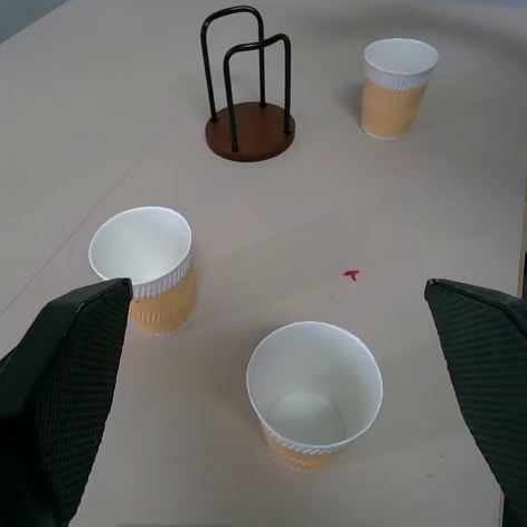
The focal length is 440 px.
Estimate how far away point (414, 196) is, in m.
0.41
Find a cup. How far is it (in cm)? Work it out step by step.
Location: (143, 244)
Opposite edges: (136, 209), (147, 330)
Size in pixels = √((147 − 136)² + (330 − 209)²) = 121 px
Real size ≈ 9.4 cm
Depth = focal length × real size ÷ size in pixels = 440 × 9.4 ÷ 121 = 34.2 cm
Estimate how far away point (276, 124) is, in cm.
49.5
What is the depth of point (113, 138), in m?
0.52
